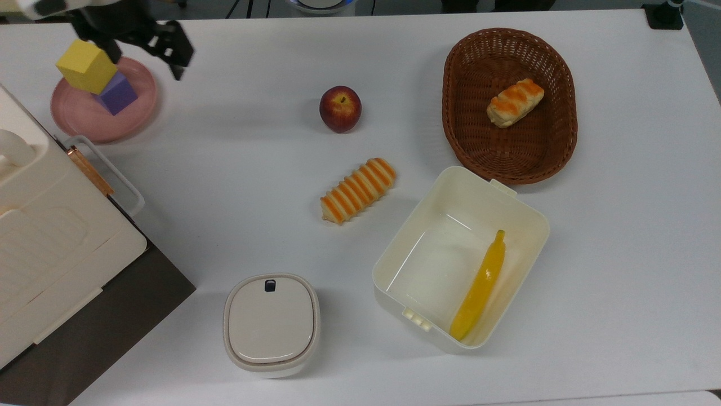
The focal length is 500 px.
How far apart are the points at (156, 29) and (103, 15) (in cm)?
6.8
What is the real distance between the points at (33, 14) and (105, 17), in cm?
7.0
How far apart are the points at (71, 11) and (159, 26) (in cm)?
10.5
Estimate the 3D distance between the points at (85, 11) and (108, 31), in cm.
3.1
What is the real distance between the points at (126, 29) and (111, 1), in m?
0.053
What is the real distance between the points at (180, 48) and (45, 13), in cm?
15.1
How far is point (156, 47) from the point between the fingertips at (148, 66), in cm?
7.3
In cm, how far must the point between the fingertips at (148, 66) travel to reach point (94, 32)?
7.7
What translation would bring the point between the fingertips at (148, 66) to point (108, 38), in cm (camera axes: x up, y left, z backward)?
1.5, 1.9, 7.5
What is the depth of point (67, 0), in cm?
51.5
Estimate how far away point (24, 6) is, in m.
0.500
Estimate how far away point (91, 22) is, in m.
0.574
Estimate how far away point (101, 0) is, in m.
0.528
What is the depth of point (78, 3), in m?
0.522
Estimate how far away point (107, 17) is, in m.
0.559
